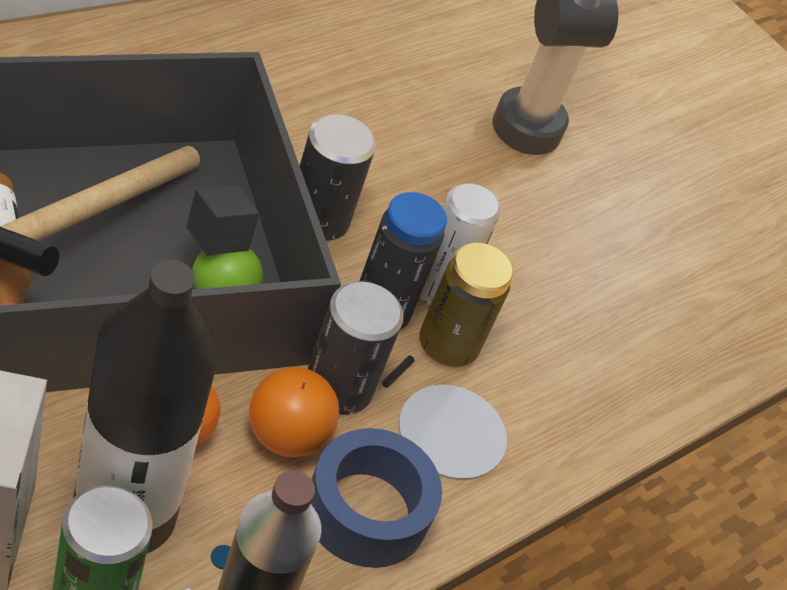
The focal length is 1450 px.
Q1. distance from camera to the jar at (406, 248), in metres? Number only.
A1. 1.32

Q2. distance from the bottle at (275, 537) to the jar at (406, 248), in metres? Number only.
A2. 0.34

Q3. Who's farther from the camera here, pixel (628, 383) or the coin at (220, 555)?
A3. pixel (628, 383)

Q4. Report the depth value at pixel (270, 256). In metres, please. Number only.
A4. 1.44

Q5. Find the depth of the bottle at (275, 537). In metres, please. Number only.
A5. 1.08

